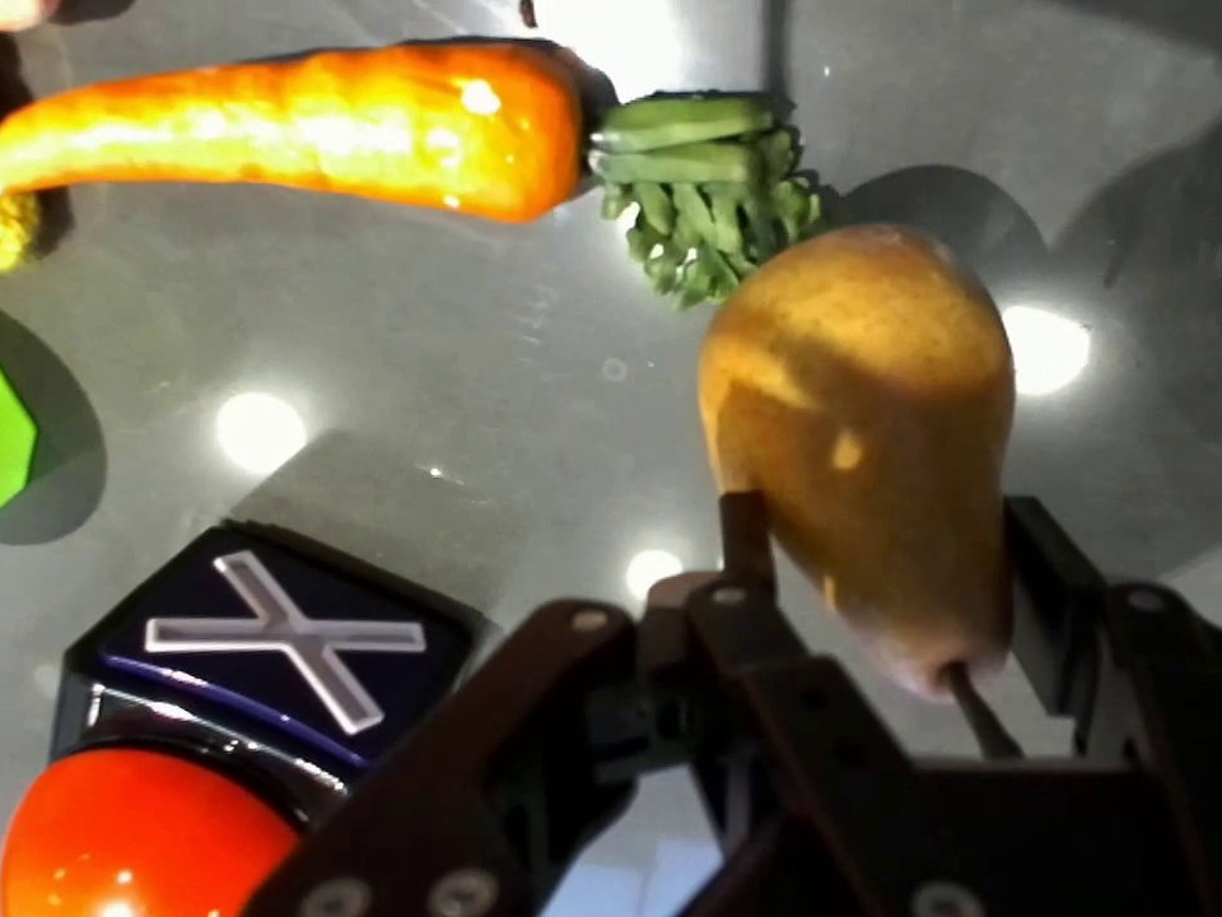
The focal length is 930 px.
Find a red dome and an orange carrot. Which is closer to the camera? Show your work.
Red dome: at (141, 838), depth ≈ 24.3 cm
Orange carrot: at (425, 125), depth ≈ 21.0 cm
Comparison: 21.0 < 24.3
Answer: orange carrot
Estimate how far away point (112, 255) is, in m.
0.28
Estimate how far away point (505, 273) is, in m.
0.27
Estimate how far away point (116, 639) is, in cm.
25.5
